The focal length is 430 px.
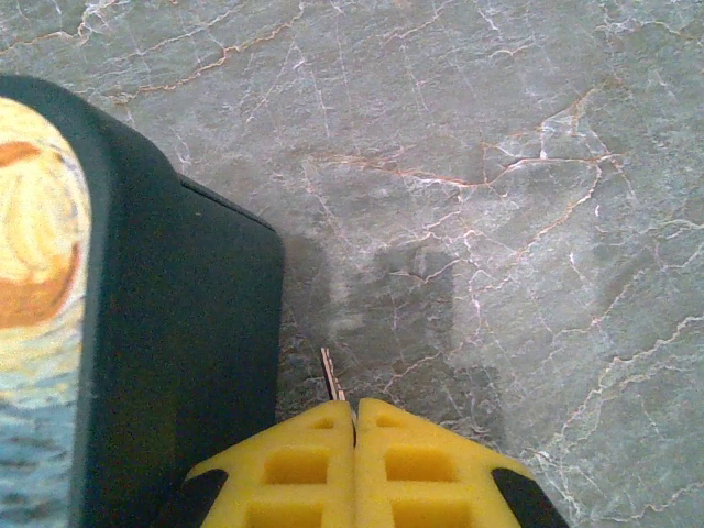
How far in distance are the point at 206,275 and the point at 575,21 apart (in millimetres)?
118

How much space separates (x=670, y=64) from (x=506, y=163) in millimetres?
51

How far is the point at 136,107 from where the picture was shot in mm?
127

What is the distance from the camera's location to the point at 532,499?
0.057 metres

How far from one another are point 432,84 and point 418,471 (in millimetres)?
98

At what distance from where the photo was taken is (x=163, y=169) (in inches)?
2.41

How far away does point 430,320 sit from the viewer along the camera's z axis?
0.376ft

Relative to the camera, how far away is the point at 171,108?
0.126 metres

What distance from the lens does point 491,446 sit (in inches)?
4.36

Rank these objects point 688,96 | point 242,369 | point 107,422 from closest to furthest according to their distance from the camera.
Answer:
point 107,422 < point 242,369 < point 688,96

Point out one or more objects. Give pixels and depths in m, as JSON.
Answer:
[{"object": "dark-blue box", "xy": [132, 330], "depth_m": 0.054}, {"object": "key", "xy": [330, 375], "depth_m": 0.115}]

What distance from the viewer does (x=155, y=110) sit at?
12.7cm

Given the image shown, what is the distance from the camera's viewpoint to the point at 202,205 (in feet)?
0.244

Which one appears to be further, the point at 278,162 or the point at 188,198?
the point at 278,162

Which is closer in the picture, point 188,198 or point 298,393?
point 188,198

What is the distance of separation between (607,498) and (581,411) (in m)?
0.022

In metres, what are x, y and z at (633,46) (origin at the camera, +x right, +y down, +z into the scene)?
(0.075, -0.058, 0.115)

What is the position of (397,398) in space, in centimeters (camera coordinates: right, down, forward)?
(1.1, 3.7, 11.4)
